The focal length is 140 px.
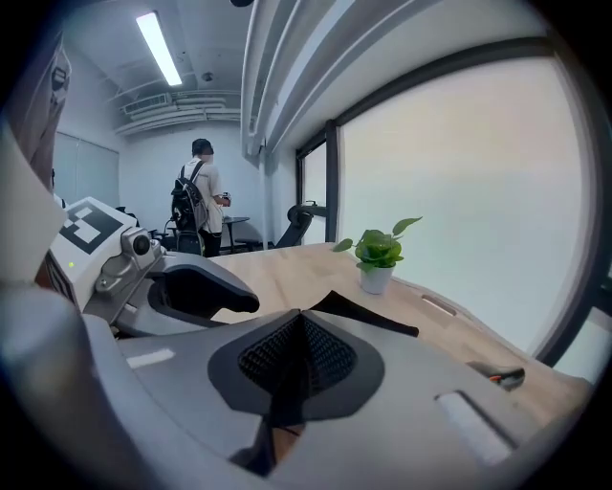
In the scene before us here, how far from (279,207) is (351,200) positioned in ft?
4.40

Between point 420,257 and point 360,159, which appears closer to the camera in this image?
point 420,257

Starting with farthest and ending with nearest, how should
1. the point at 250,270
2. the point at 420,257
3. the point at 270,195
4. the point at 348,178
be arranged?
the point at 270,195
the point at 348,178
the point at 420,257
the point at 250,270

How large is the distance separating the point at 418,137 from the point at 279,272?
1004 mm

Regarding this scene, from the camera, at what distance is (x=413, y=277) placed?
74.1 centimetres

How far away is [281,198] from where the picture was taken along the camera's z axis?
210.4 centimetres

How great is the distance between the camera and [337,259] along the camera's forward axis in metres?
0.68

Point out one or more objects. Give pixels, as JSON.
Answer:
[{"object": "cloth", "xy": [287, 388]}, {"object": "person", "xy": [201, 195]}]

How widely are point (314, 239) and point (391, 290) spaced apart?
1.47m

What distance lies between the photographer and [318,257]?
0.70m

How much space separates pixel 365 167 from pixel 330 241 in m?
0.74

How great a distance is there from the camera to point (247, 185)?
268.6 cm

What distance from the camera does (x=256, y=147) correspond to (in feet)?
7.29

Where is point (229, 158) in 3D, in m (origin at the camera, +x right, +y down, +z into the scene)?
(-1.491, -1.635, 2.453)

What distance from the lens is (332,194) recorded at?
1313 mm

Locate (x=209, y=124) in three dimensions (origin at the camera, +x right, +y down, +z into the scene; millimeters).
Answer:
(-1909, -2325, 2110)

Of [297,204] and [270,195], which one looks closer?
[297,204]

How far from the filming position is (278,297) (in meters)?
0.42
